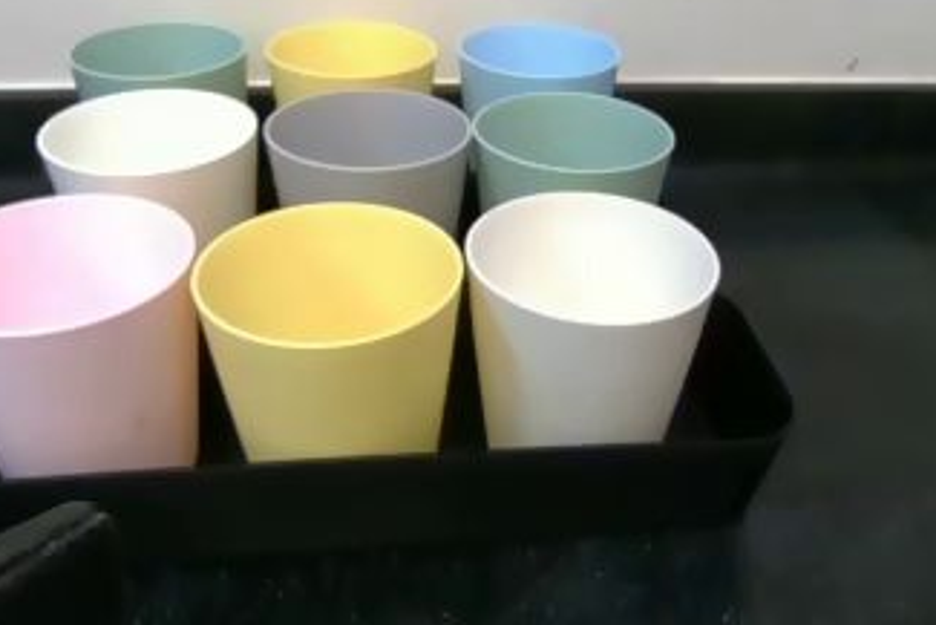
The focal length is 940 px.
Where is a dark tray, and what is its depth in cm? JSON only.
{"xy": [468, 493], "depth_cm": 27.2}
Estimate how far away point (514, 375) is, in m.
0.27
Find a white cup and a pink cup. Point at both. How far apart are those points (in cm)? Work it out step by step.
White cup: pixel (597, 272), depth ≈ 30.9 cm
Pink cup: pixel (47, 295), depth ≈ 28.0 cm
Gap across the image ≈ 16.8 cm
Depth gap = 30.9 − 28.0 = 2.9 cm
Total distance = √(gap across the image² + depth gap²) = √(16.8² + 2.9²) = 17.0 cm
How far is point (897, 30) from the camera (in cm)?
50.9
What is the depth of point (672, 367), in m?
0.26
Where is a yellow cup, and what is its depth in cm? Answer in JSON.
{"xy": [326, 280], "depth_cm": 29.4}
